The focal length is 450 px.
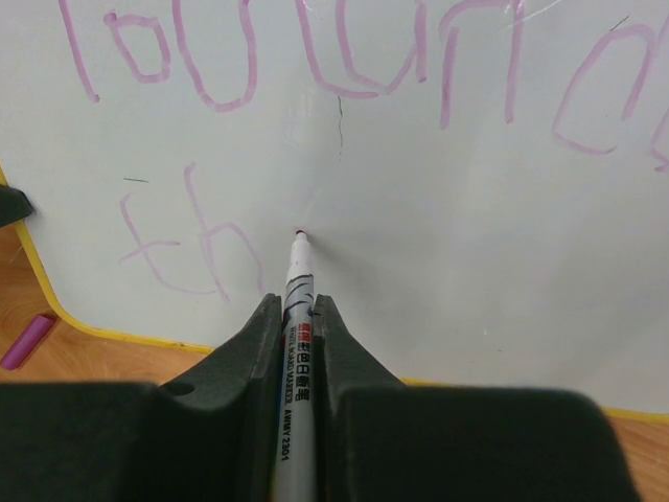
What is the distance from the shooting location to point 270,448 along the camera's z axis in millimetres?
89

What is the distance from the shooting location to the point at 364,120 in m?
0.161

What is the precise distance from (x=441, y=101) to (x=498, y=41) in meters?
0.024

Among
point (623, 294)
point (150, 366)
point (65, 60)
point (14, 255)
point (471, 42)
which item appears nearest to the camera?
point (471, 42)

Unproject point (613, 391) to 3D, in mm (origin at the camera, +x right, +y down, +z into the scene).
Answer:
(136, 69, 222)

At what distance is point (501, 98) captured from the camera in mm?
148

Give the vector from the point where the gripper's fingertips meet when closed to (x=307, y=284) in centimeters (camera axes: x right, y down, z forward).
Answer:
(0.2, -0.8, -0.1)

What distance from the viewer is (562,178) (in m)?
0.160

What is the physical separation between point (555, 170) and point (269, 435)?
0.132 metres

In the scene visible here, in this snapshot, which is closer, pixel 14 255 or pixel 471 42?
pixel 471 42

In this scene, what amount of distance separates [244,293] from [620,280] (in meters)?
0.166

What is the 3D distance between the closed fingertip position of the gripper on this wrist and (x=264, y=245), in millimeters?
62

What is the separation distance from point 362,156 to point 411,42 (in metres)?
0.043

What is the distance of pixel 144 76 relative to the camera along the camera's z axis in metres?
0.165

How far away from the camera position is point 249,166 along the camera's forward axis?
18.0 cm

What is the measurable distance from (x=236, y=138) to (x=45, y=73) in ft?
0.260

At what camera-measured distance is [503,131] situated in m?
0.154

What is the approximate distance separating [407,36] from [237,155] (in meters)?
0.077

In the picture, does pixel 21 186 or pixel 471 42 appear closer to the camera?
pixel 471 42

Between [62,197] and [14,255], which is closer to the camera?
[62,197]

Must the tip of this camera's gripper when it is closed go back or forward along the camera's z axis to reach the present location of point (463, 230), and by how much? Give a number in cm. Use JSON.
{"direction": "forward", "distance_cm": 3.2}

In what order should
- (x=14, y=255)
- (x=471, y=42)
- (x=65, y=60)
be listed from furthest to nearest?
(x=14, y=255) → (x=65, y=60) → (x=471, y=42)

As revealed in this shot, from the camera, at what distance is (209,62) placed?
0.158 meters

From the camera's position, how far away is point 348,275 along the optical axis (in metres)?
0.206

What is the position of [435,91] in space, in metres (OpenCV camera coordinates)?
(0.034, -0.053, 0.150)

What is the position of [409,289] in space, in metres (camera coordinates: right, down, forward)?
(0.034, 0.017, 0.204)

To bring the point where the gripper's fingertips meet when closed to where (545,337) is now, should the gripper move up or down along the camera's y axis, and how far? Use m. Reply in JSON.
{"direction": "down", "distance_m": 0.021}
